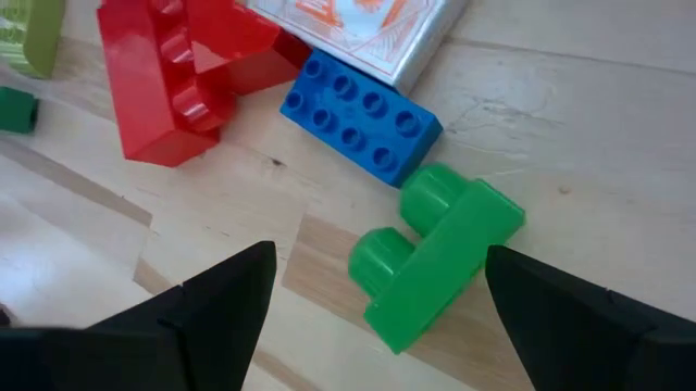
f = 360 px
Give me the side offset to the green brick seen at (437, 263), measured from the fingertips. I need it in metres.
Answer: right 0.019 m
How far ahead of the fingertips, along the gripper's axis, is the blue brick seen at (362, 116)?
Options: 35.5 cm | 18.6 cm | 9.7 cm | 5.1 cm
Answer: 5.1 cm
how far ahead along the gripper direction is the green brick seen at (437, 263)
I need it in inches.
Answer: 0.3 in
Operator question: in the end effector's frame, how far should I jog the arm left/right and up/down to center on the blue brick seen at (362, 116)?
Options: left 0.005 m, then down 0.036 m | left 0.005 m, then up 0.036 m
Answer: left 0.005 m, then up 0.036 m
